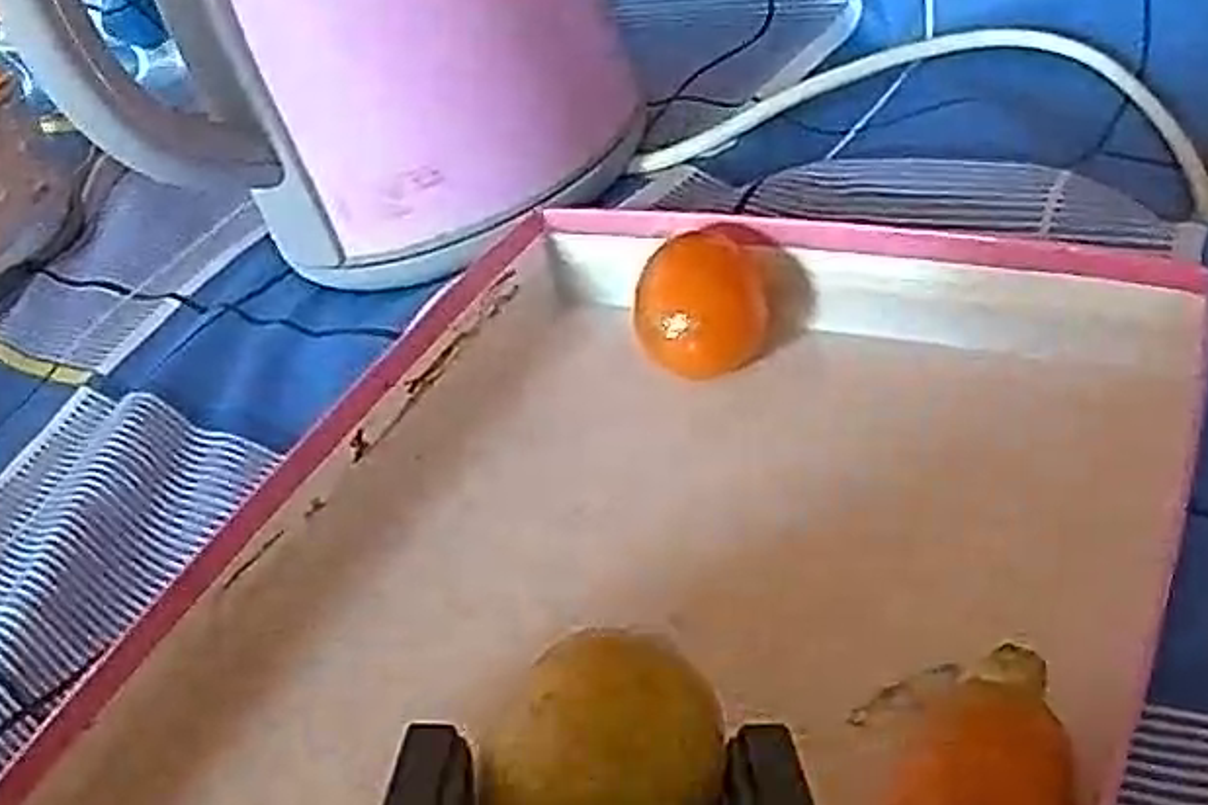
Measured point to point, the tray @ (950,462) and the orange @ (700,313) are 7.3 cm apart.
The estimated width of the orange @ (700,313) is 3.3 cm.
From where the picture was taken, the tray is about 26.0 cm away.
